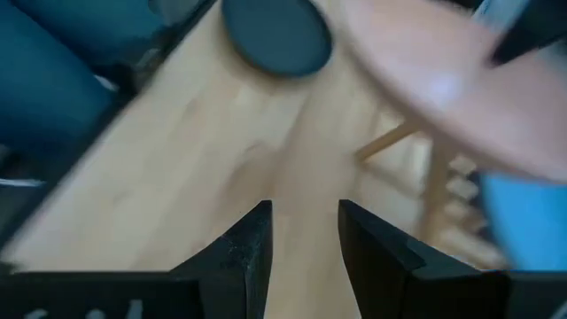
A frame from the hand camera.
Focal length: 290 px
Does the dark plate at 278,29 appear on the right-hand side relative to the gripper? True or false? False.
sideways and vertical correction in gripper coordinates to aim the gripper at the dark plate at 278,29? Left 15 millimeters; up 95 millimeters.
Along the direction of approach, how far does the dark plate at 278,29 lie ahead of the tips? 433 millimeters.
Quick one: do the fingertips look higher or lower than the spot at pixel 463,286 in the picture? Higher.
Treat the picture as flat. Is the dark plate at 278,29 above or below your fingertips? Above.
